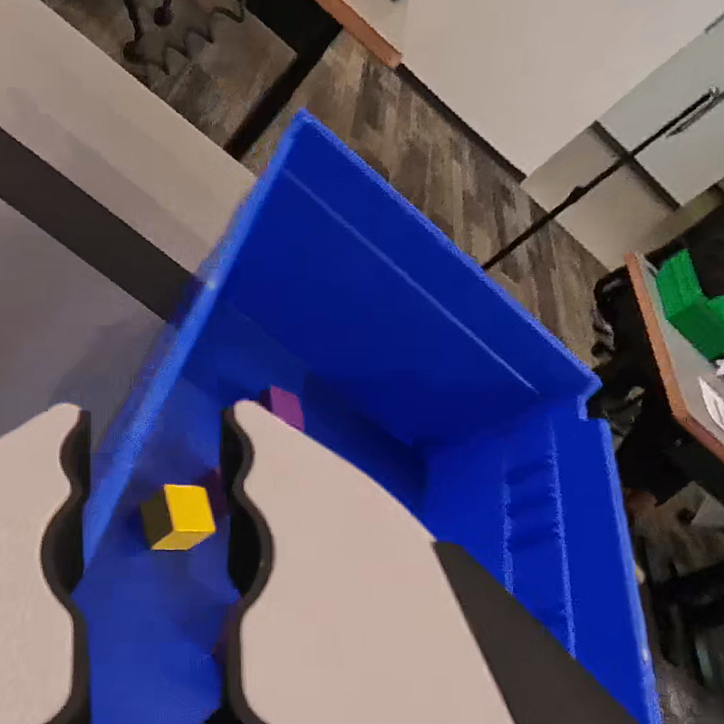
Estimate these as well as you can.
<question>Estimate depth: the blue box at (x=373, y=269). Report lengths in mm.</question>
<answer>401 mm</answer>
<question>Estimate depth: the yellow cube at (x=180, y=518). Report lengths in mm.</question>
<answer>273 mm</answer>
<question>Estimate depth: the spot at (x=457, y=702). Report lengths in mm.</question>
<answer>75 mm</answer>
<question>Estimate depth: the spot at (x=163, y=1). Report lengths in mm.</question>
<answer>2819 mm</answer>
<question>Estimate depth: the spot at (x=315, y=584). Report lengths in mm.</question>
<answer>86 mm</answer>
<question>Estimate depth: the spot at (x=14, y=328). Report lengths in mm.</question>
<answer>292 mm</answer>
